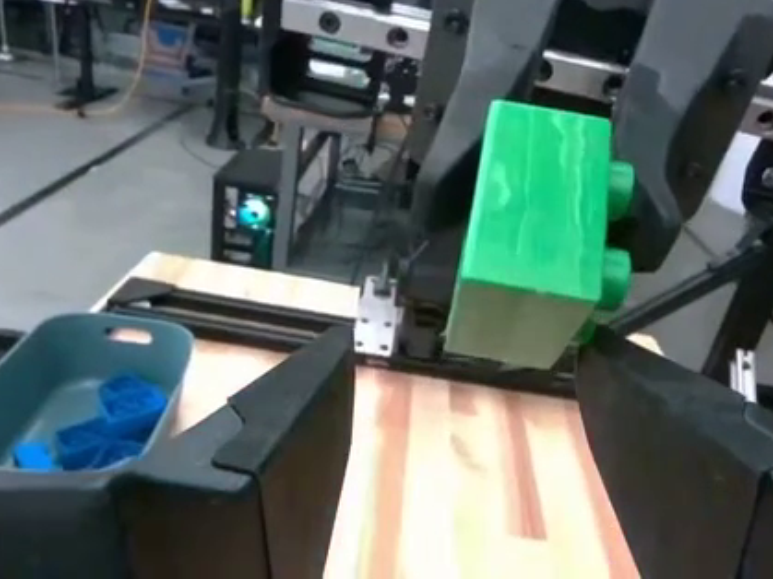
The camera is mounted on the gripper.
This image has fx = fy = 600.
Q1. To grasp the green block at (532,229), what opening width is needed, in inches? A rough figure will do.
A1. Approx. 1 inch.

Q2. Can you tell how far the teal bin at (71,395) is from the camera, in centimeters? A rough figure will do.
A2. Approx. 59 centimeters.

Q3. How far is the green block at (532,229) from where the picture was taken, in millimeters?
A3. Approx. 86 millimeters.

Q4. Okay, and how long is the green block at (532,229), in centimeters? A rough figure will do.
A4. Approx. 4 centimeters.

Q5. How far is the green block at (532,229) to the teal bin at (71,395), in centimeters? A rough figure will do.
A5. Approx. 63 centimeters.

